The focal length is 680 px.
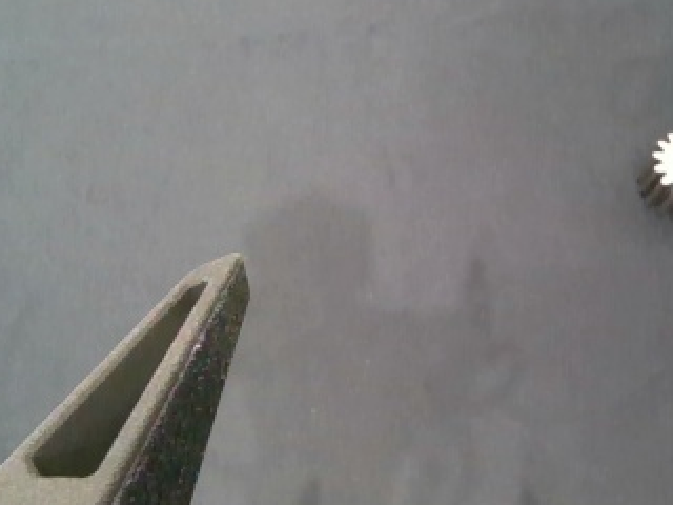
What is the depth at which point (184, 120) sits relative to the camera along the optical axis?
0.403m

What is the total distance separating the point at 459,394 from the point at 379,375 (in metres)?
0.041

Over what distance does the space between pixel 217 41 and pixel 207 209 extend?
109 millimetres

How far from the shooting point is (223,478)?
0.326 meters

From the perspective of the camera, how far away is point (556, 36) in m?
0.419

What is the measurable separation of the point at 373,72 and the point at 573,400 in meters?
0.221

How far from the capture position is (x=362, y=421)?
13.12 inches

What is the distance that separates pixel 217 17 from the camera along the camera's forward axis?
1.409 ft

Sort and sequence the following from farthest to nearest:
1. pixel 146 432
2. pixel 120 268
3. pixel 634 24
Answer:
pixel 634 24
pixel 120 268
pixel 146 432

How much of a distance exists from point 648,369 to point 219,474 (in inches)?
8.74

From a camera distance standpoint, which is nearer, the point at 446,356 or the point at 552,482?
the point at 552,482

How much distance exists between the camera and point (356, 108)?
15.85 inches

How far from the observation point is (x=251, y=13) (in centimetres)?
43.0

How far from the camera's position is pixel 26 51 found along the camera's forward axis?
0.423 m

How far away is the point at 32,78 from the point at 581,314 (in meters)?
0.330

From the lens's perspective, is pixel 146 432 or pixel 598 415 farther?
pixel 598 415

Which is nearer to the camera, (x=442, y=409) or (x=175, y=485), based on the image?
(x=175, y=485)

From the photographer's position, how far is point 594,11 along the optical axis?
1.393ft

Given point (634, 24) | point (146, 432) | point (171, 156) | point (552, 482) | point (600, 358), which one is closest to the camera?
point (146, 432)

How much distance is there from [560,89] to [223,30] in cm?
20.3

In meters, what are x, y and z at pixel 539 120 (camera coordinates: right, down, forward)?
(0.120, -0.078, 0.395)

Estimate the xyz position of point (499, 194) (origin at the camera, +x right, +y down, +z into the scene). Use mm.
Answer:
(92, -32, 378)

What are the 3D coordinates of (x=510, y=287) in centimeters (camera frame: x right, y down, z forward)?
(9.3, 1.9, 35.6)
